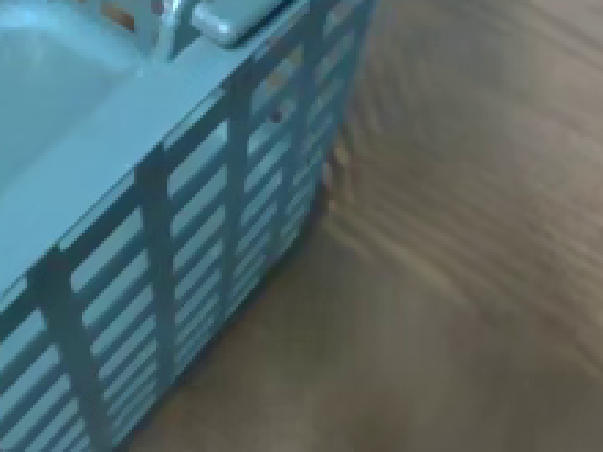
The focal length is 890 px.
camera depth of the surface at (313, 302) = 46.2 centimeters.
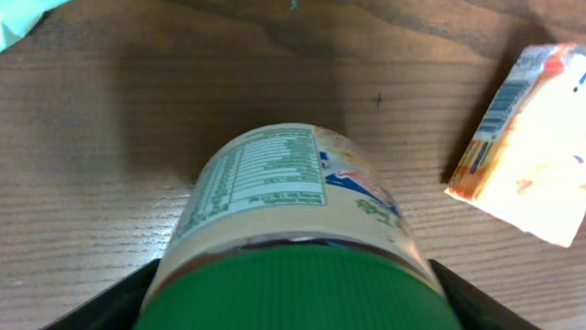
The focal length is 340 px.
camera depth of the surface at (112, 72) = 11.7 centimeters.
